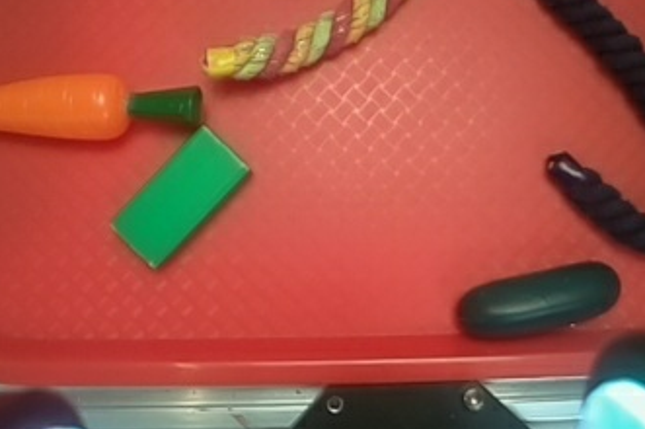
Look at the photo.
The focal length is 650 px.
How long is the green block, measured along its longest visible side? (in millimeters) 60 millimetres
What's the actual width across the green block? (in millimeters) 28 millimetres
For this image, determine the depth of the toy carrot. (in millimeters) 274 millimetres
